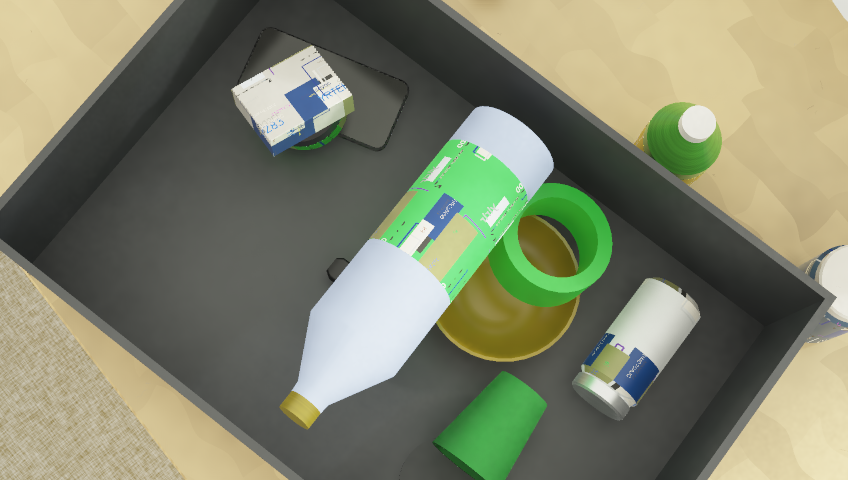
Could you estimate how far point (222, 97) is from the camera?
1324mm

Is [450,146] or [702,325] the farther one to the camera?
[702,325]

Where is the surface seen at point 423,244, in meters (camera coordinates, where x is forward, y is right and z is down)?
(1.117, 0.000, 0.004)

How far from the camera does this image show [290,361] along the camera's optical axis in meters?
1.276

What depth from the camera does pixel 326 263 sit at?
1297mm

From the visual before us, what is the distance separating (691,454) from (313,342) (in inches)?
13.97

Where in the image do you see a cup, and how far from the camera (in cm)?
(492, 429), 120.1 cm

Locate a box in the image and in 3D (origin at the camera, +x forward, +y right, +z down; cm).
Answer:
(293, 100), at (122.8, -11.8, -12.6)

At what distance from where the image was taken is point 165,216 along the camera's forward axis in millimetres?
1297

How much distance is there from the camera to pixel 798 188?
1.343 m

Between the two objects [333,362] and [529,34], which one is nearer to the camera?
[333,362]

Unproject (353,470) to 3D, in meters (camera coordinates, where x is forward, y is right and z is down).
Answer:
(1.259, -0.065, 0.213)

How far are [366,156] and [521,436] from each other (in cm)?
31.2

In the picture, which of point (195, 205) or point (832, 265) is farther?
point (195, 205)

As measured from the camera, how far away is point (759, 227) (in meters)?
1.332

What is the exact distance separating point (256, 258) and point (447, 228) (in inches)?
9.75

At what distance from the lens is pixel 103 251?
4.221ft

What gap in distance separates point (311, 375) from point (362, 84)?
1.140 feet

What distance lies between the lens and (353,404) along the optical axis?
1.271m
